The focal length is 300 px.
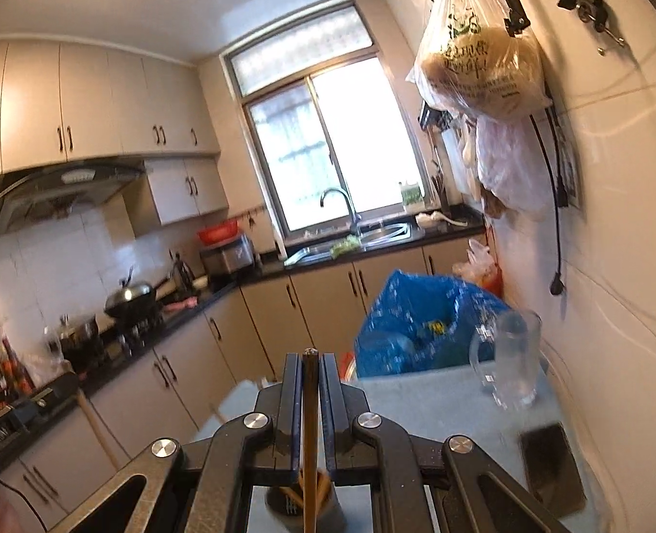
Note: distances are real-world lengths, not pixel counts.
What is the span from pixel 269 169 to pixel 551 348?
214.7 cm

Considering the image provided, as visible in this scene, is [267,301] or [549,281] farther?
[267,301]

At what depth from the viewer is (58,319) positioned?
1.024 metres

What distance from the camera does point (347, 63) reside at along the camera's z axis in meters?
1.785

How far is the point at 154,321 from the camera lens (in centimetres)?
131.0

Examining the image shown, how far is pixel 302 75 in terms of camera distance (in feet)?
6.175

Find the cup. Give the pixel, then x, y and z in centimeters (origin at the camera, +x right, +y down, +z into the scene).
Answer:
(327, 521), at (0.6, 28.1, 23.9)

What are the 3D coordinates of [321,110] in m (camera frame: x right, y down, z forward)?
(-0.031, -1.127, 1.935)

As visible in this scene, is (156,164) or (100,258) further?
(156,164)

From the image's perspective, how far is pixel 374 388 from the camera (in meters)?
0.564

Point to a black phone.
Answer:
(553, 467)

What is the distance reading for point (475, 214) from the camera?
1438mm

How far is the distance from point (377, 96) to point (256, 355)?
6.358 ft

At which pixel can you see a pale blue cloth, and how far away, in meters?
(413, 414), 0.459 meters

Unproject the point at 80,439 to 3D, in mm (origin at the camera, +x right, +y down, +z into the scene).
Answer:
(-851, 595, 622)

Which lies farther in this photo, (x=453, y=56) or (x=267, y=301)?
(x=267, y=301)

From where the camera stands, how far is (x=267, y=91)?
198.3cm

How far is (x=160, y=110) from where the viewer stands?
151.1 cm

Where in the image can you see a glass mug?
[512,361]

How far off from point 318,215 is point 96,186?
153.8 centimetres

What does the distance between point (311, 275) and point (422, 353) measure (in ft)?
3.411
